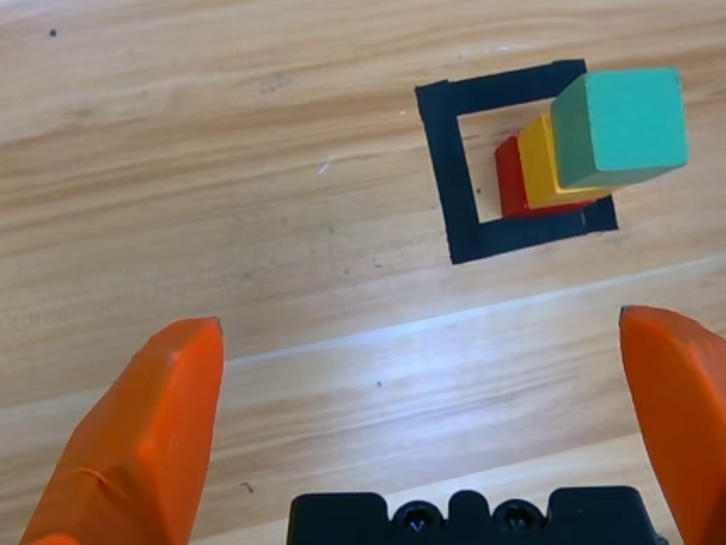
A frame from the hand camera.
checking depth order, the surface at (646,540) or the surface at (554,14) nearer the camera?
the surface at (646,540)
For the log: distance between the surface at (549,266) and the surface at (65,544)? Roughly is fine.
34 cm
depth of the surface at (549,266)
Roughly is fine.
38 cm
